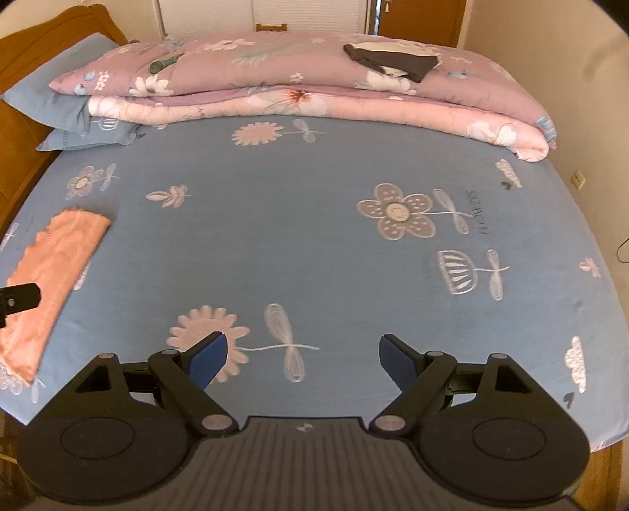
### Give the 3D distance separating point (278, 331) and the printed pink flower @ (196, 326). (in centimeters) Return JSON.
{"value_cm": 14.7}

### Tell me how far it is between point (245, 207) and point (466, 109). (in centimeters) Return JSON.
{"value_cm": 72.7}

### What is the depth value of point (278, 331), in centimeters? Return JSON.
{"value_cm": 47.7}

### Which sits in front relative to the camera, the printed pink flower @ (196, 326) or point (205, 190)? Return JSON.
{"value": "printed pink flower @ (196, 326)"}

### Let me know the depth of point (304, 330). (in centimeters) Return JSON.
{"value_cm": 47.8}

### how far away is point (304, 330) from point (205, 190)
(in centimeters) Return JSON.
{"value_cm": 41.5}

